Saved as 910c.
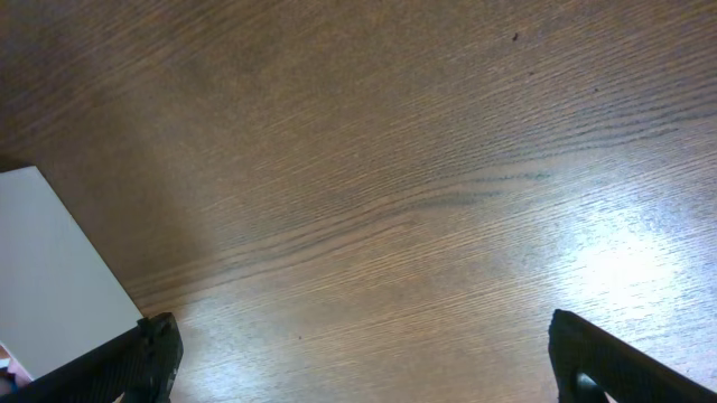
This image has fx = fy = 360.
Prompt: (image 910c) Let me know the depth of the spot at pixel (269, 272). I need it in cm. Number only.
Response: 29.7

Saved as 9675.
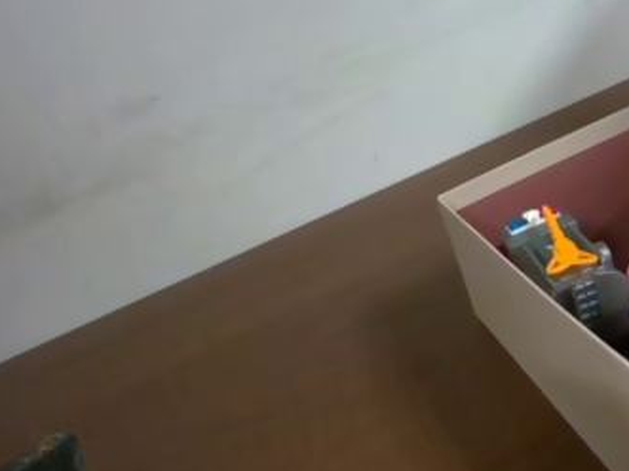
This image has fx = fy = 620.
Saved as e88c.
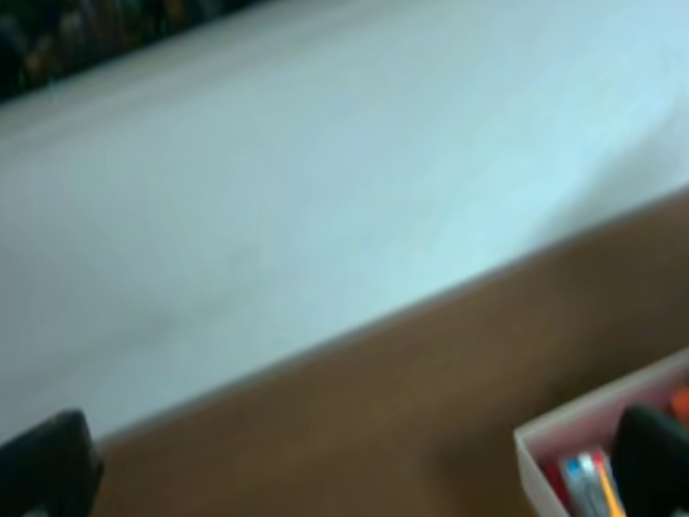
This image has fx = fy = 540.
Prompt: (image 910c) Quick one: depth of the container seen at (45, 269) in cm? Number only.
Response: 27.1

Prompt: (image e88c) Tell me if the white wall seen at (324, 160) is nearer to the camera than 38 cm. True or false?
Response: false

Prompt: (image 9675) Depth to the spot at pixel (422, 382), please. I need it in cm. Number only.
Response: 36.8

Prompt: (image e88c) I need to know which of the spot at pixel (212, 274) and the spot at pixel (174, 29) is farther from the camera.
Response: spot at pixel (212, 274)

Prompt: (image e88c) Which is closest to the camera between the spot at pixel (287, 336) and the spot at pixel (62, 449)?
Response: spot at pixel (62, 449)

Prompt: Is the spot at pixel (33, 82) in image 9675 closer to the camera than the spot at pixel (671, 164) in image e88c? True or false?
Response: true

